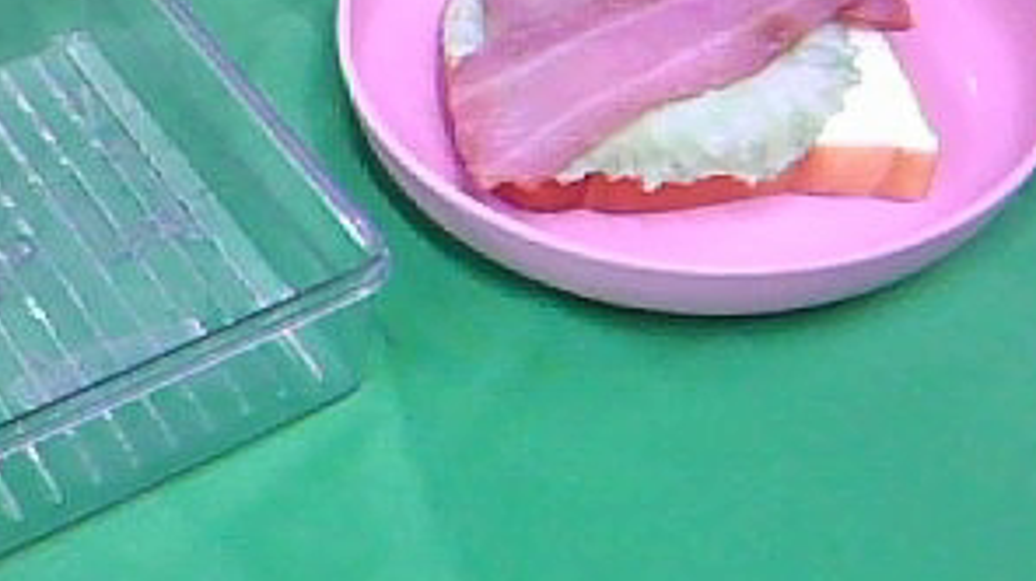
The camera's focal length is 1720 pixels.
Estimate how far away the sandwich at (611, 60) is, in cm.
50.3
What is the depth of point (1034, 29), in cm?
50.7
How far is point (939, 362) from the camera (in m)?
0.463
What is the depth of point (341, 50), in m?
0.496
